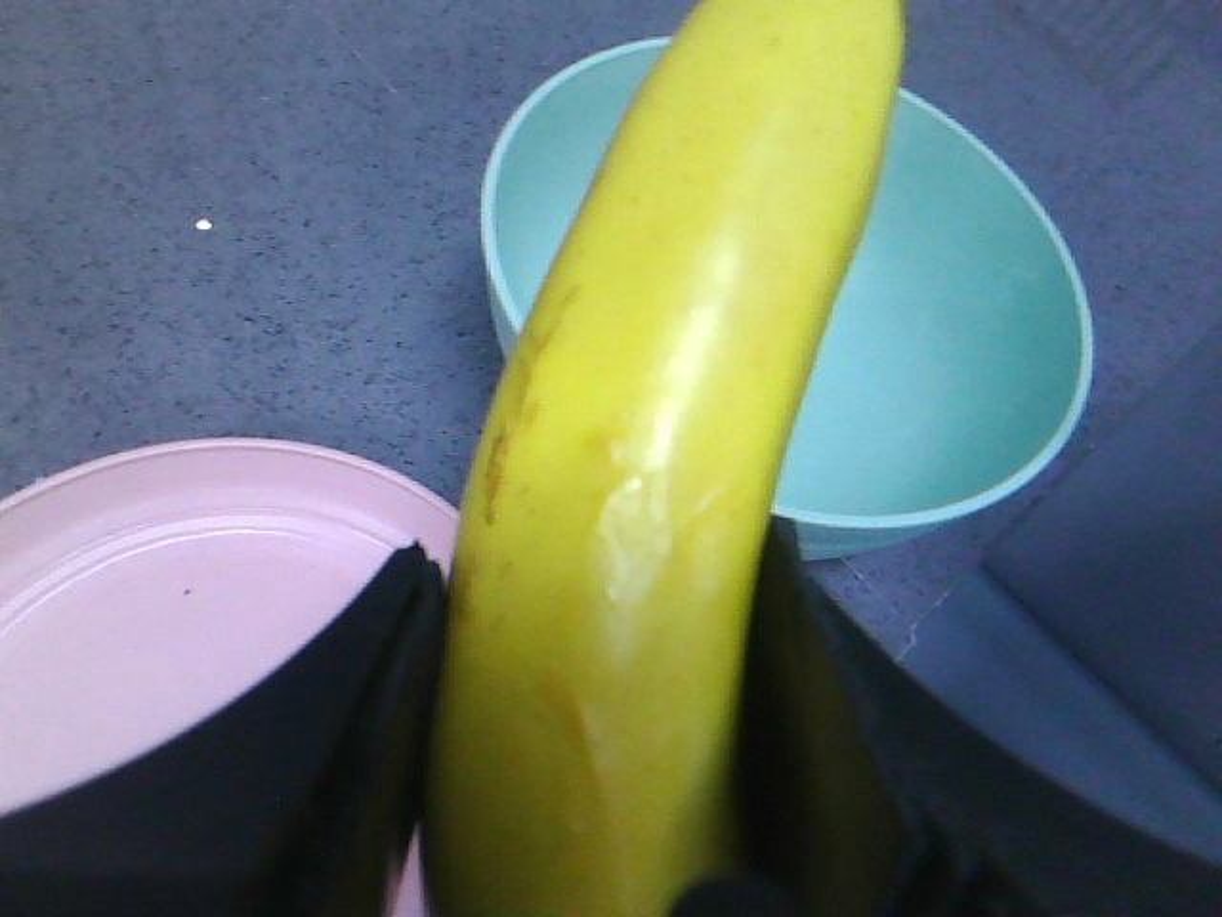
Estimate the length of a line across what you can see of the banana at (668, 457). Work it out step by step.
Real size ≈ 3.6 cm
Endpoints: (487, 420), (775, 480)
Size in pixels = √((775 − 487)² + (480 − 420)²) = 294 px
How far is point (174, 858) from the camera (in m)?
0.061
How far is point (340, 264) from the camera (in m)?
0.376
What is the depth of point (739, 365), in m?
0.110
